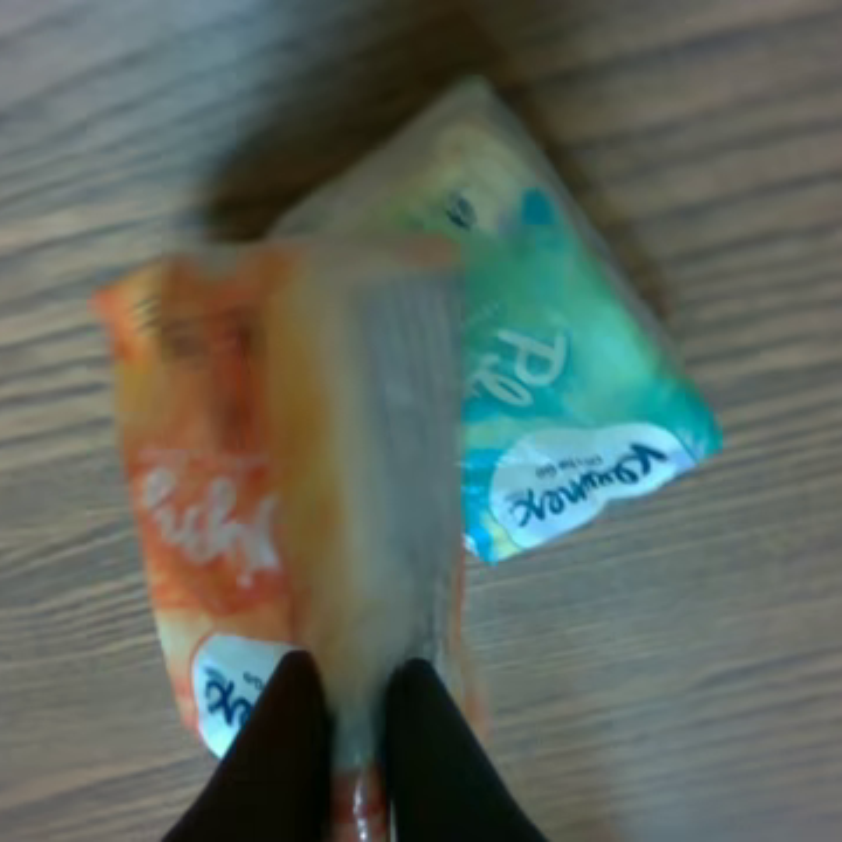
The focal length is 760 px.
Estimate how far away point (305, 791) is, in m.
0.067
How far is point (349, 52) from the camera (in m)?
0.120
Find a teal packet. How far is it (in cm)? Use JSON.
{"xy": [590, 424], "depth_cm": 12.1}
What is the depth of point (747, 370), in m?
0.151
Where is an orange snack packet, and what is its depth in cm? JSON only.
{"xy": [321, 501], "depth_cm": 7.5}
